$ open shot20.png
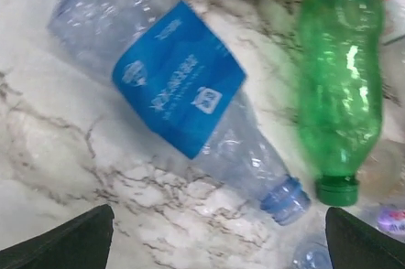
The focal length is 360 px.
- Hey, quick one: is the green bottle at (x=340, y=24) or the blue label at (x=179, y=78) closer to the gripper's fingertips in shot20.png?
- The blue label.
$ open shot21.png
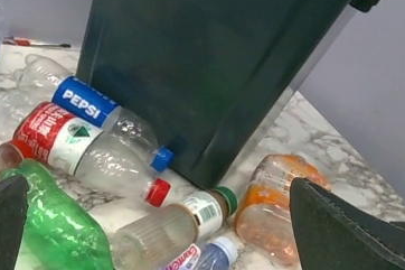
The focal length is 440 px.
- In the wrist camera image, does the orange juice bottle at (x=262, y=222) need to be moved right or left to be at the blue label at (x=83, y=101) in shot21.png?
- Left.
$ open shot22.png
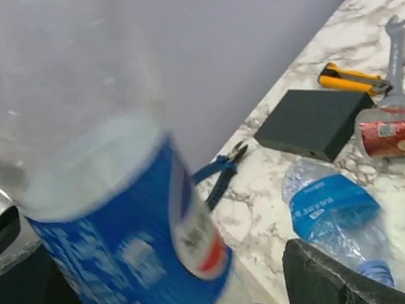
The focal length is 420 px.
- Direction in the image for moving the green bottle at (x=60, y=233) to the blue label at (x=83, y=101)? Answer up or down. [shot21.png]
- Up.
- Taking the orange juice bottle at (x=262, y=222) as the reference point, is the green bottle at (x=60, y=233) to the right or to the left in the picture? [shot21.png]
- Left.
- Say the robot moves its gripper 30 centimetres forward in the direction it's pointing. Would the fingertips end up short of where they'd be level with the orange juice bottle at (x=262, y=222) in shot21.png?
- Nope.
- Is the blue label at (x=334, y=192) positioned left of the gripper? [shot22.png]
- Nope.
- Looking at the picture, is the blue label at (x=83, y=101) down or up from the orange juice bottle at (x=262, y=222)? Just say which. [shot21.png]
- Up.
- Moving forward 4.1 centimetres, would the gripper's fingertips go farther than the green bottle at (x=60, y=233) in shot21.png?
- Nope.
